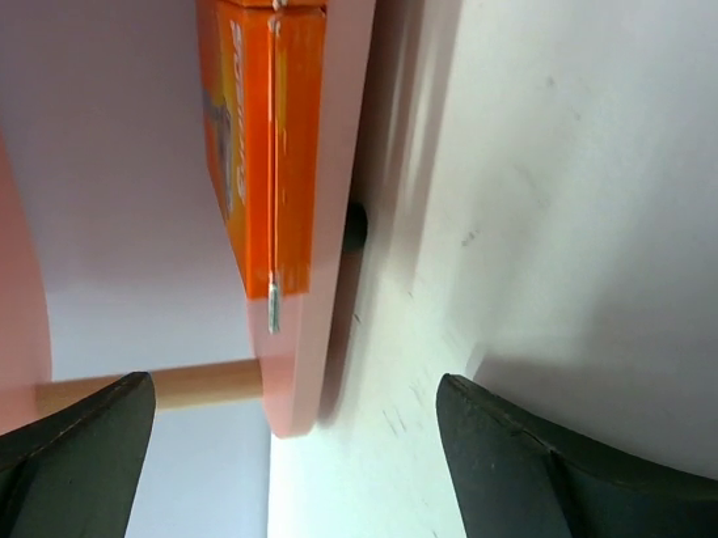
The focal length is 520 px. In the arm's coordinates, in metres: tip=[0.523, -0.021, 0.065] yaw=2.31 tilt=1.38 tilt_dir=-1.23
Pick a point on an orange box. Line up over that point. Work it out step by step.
Orange box: pixel (260, 53)
Spot straight below the gripper: (455, 357)
Gap right in the image ~ -0.036 m
Gap up in the image ~ 0.084 m
Image right, in the arm's axes = (cos(yaw), sin(yaw)) = (cos(2.31), sin(2.31)) = (-0.674, 0.739)
Image up, in the arm's axes = (-sin(yaw), cos(yaw)) = (-0.739, -0.674)
Move = gap right * image right + gap up * image up = -0.036 * (-0.674, 0.739) + 0.084 * (-0.739, -0.674) = (-0.038, -0.083) m
Goal = tip + move = (0.523, -0.021) + (-0.038, -0.083) = (0.485, -0.104) m
Distance to move = sqrt((-0.038)**2 + (-0.083)**2) = 0.091 m
Lined up to begin with (within 0.02 m)? 0.091 >= 0.02, so no
